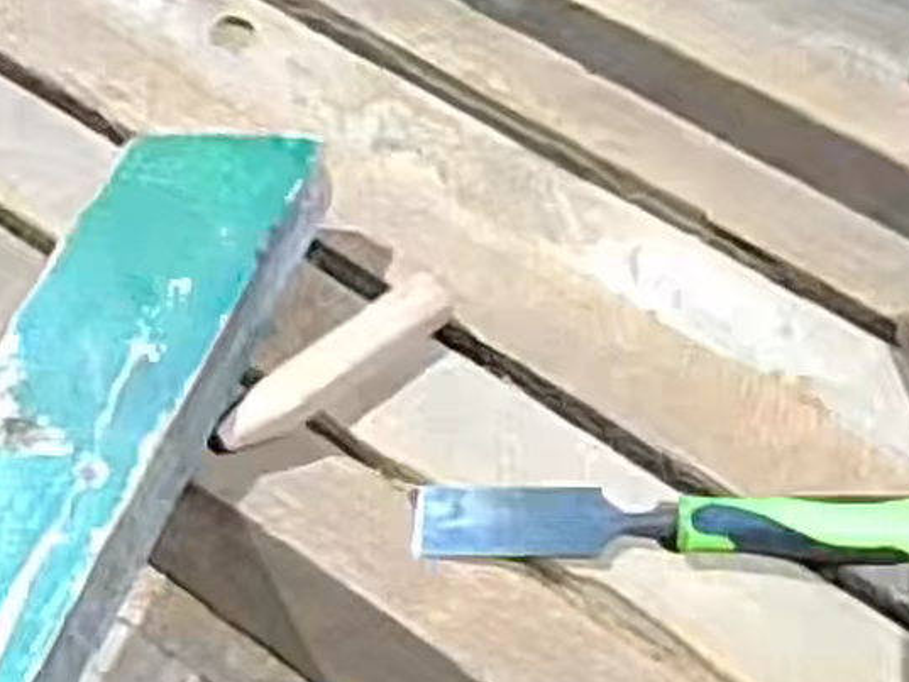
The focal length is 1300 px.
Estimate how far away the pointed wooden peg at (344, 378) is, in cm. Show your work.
Endpoints: (220, 456), (449, 298)
Physical size ≈ 14.8 cm
Apparent size = √((449 - 220)² + (456 - 298)²) = 278 px
Distance = focal length · physical size / apparent size = 1300 · 14.8 / 278 = 69.2 cm
